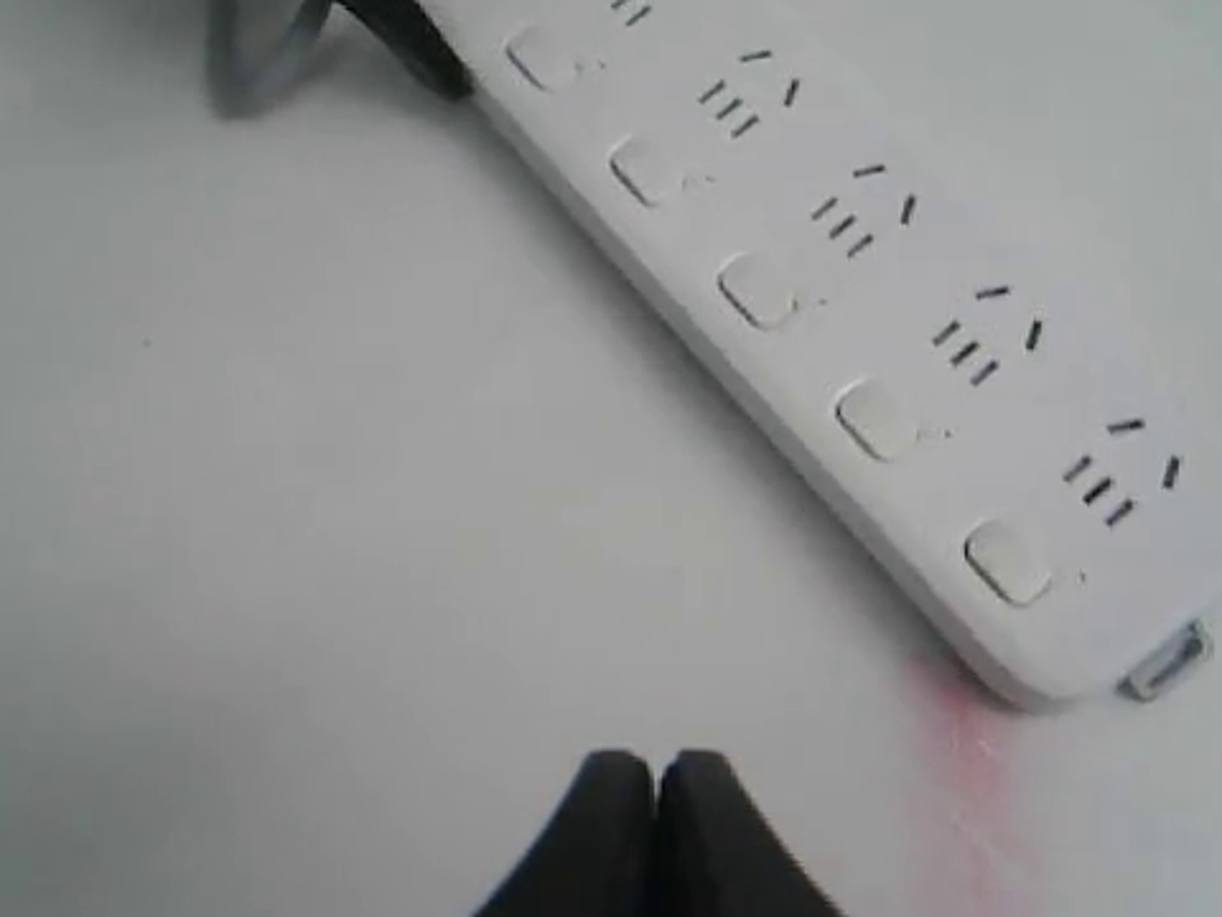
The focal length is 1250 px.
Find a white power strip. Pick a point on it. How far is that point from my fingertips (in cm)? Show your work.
Where the fingertips would meet: pixel (654, 907), depth ≈ 12.0 cm
White power strip: pixel (1062, 520), depth ≈ 27.1 cm
Forward = object depth - fingertip depth = 27.1 - 12.0 = 15.1 cm
Right of the fingertips ≈ 9.0 cm
Down from the fingertips ≈ -4.1 cm
Distance = √(forward² + right² + down²) = √(15.1² + 9.0² + (-4.1)²) = 18.1 cm
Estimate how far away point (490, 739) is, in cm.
30.1
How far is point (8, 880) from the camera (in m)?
0.306
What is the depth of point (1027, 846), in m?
0.282
